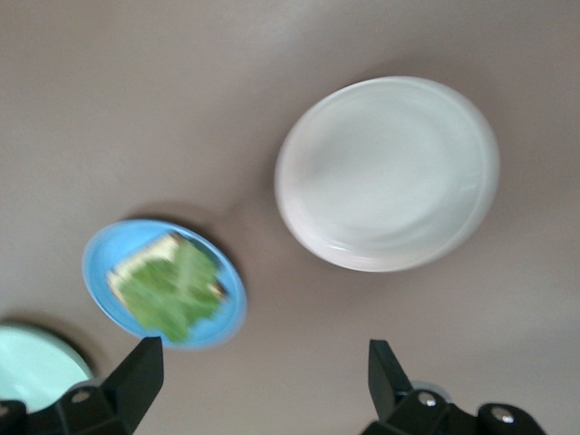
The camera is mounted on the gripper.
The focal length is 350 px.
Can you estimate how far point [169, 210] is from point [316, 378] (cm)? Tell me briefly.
Roughly 32.5 cm.
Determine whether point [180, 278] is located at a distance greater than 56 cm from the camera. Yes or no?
No
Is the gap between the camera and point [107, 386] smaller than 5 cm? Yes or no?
No
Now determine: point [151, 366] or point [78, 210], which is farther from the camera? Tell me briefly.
It would be point [78, 210].
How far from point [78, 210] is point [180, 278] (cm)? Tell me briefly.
The distance is about 14.9 cm.
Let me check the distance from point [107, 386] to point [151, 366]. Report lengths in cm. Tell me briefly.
approx 2.5 cm
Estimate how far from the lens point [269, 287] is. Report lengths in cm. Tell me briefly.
I'd say 44.3 cm.
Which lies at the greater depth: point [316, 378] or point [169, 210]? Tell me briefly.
It would be point [316, 378].
